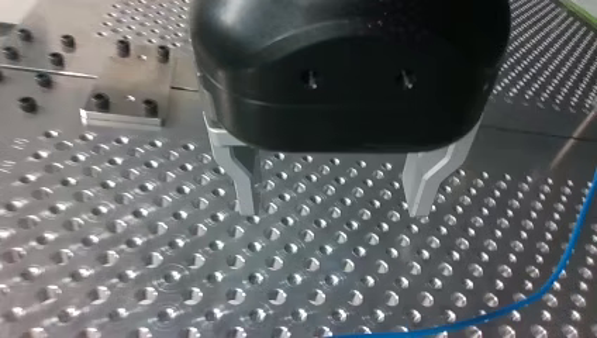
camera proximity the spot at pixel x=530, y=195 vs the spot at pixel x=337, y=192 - the spot at pixel x=337, y=192
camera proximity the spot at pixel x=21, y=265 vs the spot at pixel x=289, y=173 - the spot at pixel x=21, y=265
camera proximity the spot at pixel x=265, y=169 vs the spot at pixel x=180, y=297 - the spot at pixel x=180, y=297
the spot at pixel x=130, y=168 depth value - 25.2 cm
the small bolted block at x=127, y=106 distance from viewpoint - 28.8 cm
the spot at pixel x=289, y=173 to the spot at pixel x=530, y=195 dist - 18.5 cm
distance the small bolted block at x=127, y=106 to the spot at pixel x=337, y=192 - 15.2 cm
